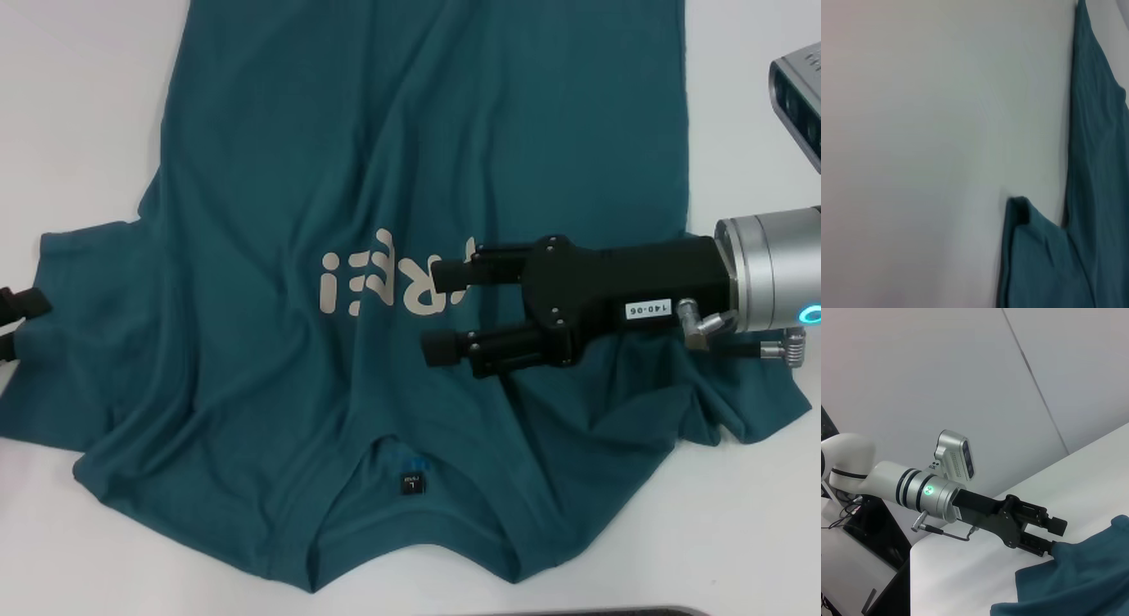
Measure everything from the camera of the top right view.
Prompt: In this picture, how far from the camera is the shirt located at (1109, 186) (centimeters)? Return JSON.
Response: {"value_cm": 42.9}

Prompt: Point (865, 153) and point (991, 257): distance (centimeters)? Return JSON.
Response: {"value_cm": 9.0}

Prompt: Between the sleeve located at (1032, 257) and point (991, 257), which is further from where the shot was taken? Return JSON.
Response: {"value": "sleeve located at (1032, 257)"}

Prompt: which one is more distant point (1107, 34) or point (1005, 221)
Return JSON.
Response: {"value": "point (1107, 34)"}

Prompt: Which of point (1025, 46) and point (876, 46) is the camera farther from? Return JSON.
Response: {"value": "point (1025, 46)"}

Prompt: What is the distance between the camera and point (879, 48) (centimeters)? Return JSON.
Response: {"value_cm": 17.3}

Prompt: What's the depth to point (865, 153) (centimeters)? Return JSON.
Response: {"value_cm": 14.8}

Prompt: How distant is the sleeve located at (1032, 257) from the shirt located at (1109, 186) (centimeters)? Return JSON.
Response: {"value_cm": 22.4}

